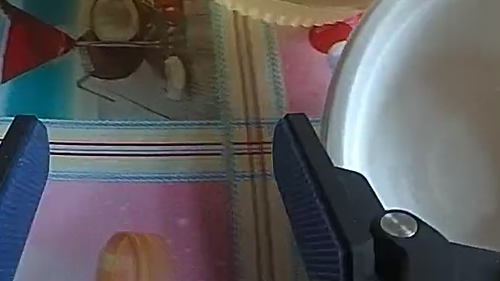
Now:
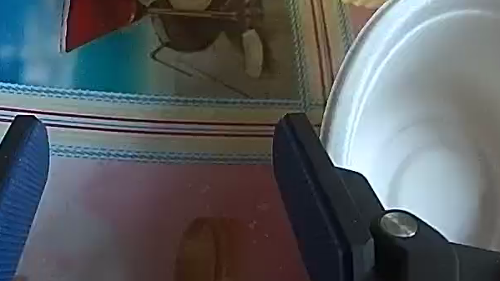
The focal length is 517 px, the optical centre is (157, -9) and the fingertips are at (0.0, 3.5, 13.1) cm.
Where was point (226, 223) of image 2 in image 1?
[145, 237]
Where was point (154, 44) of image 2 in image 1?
[81, 74]
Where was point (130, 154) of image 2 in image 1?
[56, 174]
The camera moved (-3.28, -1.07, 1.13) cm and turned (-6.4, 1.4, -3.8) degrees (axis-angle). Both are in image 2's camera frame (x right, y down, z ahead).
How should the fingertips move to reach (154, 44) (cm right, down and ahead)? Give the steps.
In image 1: (81, 74)
Lens distortion: small
Without the rotation = (81, 74) rotated by (6.4, -1.4, 3.8) degrees = (66, 10)
Shift in x = 66 − 154 = -88 px
Pixels from centre = 66 − 157 = -91 px
Depth = (focal length × move right − pixels from centre × move ahead) / shift = (517 × (-3.28) − (-91) × 1.13) / (-88) = (-1695.76 − (-102.83)) / (-88) = -1592.93 / (-88) = 18.1 cm
Right of the camera = (x − centre x) × depth / focal length = (154 − 157) × 18.1 / 517 = -0.1 cm
Down from the camera = (y − centre y) × depth / focal length = (44 − (-9)) × 18.1 / 517 = 1.9 cm
Offset = (right, down, depth) − fingertips = (-0.1, 1.9, 18.1) − (0.0, 3.5, 13.1) = (-0.1, -1.6, 5.0) cm
Between the fingers? no
